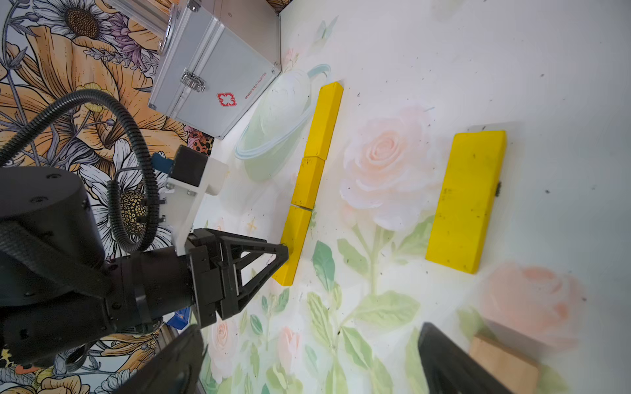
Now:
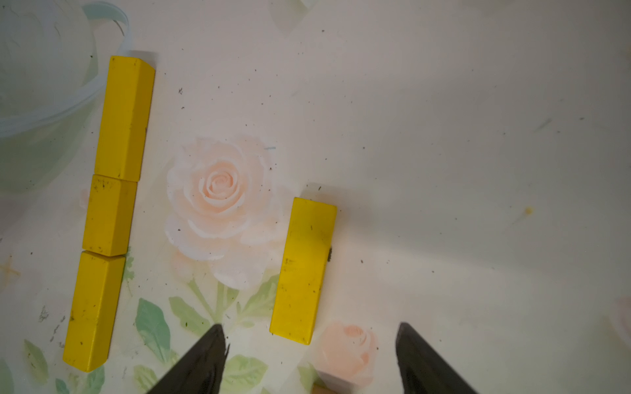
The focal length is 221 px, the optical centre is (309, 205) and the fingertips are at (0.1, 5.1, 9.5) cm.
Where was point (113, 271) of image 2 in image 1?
[305, 217]
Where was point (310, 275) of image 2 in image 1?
[473, 201]
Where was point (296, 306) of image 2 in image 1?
[456, 232]
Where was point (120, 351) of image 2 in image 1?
[300, 280]
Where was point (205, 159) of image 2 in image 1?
[373, 133]
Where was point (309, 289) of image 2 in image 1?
[471, 215]
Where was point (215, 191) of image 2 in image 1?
[378, 155]
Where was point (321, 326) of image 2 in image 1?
[489, 265]
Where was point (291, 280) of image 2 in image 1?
[450, 208]
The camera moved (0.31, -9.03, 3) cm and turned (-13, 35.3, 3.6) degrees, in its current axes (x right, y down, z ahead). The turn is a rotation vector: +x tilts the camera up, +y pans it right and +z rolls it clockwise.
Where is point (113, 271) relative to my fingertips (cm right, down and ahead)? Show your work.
Match in image 1: (305, 217)
Lens distortion: small
Without the rotation = (305, 217) rotated by (13, -35.3, -3.6) degrees = (144, 167)
Parallax in y = 167 - 271 = -104 px
Pixels from centre = 167 - 205 = -38 px
Depth = (focal length * move down - pixels from centre * move ahead) / parallax = (221 * (-9.03) - (-38) * 3) / (-104) = (-1995.63 - (-114)) / (-104) = -1881.63 / (-104) = 18.1 cm
Right of the camera ≈ -16.1 cm
Down from the camera ≈ 5.0 cm
From the fingertips = (right, down, depth) - fingertips = (-16.1, 5.0, 18.1) - (0.1, 5.1, 9.5) = (-16.2, -0.1, 8.6) cm
Is that point where the fingertips would close? no
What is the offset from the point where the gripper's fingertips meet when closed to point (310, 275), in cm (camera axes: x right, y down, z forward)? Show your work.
Match in image 1: (473, 201)
Lens distortion: small
Without the rotation = (473, 201) rotated by (13, -35.3, -3.6) degrees = (314, 150)
Parallax in y = 150 - 275 = -125 px
Pixels from centre = 150 - 205 = -55 px
Depth = (focal length * move down - pixels from centre * move ahead) / parallax = (221 * (-9.03) - (-55) * 3) / (-125) = (-1995.63 - (-165)) / (-125) = -1830.63 / (-125) = 14.6 cm
Right of the camera ≈ 0.0 cm
Down from the camera ≈ 4.4 cm
From the fingertips = (right, down, depth) - fingertips = (0.0, 4.4, 14.6) - (0.1, 5.1, 9.5) = (-0.1, -0.7, 5.1) cm
Is that point where the fingertips would close? no
